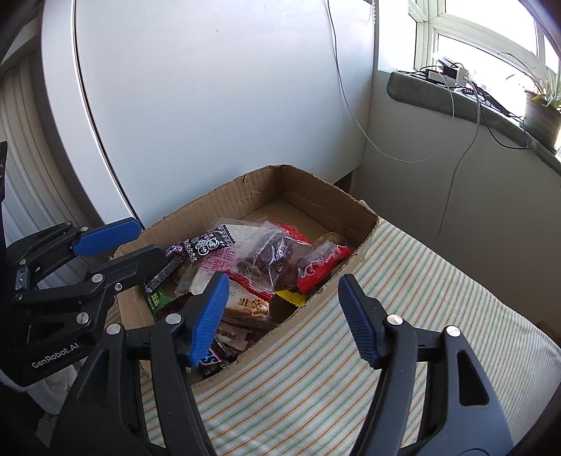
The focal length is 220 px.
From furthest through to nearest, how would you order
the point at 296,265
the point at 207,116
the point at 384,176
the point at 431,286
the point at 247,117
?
1. the point at 384,176
2. the point at 247,117
3. the point at 207,116
4. the point at 431,286
5. the point at 296,265

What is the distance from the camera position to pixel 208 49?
187mm

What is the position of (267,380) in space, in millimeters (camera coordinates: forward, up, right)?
(151, -140, -12)

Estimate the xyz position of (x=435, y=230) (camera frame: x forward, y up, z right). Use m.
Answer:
(0.519, -0.029, 0.459)

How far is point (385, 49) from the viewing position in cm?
40.8

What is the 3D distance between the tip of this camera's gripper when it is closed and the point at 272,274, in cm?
4.1

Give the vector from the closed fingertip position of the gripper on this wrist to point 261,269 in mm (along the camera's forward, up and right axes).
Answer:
(44, -3, -17)

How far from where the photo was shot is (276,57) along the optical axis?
0.26 meters

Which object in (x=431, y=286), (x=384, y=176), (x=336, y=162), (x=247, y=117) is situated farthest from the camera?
(x=384, y=176)

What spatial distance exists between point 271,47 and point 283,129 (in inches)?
5.72

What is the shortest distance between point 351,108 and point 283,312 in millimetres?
485

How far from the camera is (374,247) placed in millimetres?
255

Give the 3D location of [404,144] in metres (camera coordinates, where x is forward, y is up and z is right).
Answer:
(0.490, 0.207, 0.337)

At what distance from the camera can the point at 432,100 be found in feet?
1.19

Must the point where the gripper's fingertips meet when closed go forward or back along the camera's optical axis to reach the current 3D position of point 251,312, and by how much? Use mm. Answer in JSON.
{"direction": "forward", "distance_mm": 32}

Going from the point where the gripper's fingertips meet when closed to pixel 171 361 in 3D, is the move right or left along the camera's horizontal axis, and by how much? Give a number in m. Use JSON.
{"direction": "left", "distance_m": 0.035}

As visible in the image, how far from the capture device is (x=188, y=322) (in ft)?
0.24

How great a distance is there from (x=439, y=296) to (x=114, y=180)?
40.4 centimetres

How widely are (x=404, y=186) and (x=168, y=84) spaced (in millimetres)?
614

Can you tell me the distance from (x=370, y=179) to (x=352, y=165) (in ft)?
0.28

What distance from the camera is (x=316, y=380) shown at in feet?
0.50

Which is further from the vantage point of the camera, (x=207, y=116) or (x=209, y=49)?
(x=207, y=116)

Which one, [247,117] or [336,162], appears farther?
[336,162]

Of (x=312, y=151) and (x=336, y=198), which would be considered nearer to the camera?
(x=336, y=198)

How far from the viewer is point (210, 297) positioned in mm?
90

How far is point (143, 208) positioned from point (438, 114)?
2.056 ft

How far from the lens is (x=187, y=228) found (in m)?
0.24
